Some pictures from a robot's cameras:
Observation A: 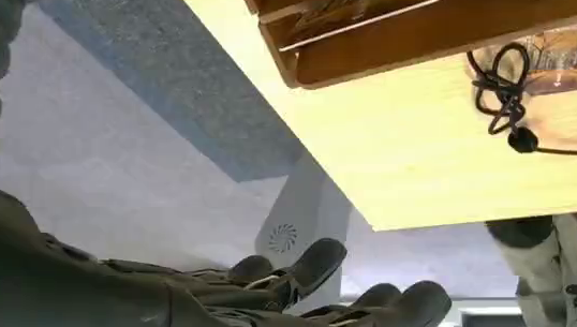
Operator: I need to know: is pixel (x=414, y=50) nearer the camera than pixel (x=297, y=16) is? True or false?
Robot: true
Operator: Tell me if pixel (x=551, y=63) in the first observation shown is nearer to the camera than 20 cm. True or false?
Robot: false
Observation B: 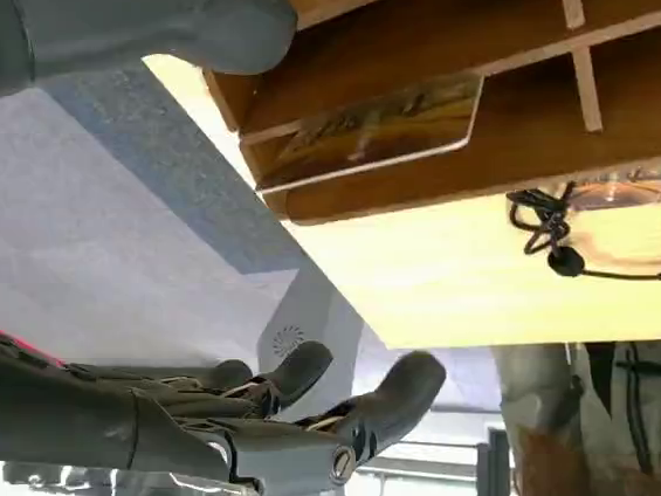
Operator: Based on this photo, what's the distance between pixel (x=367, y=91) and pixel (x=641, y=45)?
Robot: 7.6 cm
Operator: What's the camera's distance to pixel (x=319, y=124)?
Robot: 14.7 cm
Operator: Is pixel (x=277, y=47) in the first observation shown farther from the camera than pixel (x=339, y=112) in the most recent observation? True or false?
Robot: true
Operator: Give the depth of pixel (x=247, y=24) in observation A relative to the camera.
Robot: 33.9 cm
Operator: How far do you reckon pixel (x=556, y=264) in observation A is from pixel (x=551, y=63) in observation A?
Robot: 41.2 cm
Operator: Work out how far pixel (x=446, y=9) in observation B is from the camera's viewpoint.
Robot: 15.1 cm
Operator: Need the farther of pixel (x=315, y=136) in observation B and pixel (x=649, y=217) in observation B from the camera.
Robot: pixel (x=649, y=217) in observation B
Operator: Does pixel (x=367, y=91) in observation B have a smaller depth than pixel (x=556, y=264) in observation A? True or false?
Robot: true
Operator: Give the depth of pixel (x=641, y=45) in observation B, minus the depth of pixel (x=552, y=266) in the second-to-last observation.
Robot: -46.9 cm
